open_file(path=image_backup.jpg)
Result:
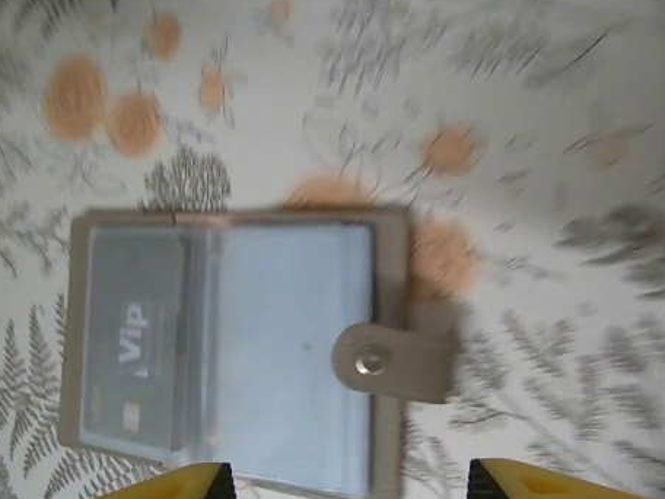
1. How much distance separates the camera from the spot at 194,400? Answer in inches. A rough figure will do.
9
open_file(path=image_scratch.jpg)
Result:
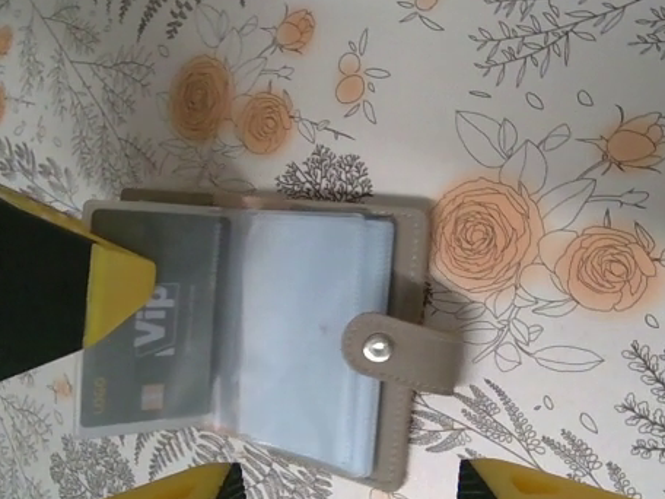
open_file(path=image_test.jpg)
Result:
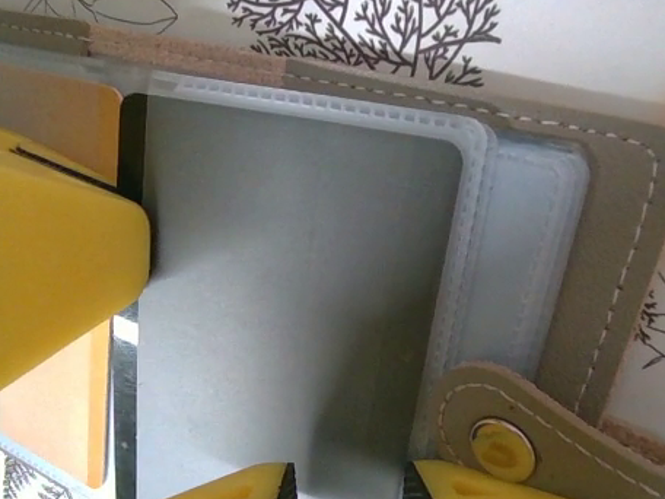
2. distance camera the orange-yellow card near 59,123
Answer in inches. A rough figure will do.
4
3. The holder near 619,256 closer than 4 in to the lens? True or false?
True
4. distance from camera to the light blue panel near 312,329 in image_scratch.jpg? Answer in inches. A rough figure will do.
8
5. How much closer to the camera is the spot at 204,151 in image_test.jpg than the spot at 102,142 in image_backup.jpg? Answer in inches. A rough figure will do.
7
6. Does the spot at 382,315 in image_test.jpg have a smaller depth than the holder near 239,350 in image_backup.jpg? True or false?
True
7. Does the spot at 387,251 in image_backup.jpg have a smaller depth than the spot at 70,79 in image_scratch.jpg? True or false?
True
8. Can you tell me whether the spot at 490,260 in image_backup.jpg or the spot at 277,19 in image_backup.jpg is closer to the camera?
spot at 490,260 in image_backup.jpg
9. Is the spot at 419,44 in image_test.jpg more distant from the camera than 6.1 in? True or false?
False
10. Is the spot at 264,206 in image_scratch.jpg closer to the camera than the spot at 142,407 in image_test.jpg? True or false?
False
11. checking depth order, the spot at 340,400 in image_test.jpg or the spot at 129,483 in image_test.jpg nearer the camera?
spot at 340,400 in image_test.jpg
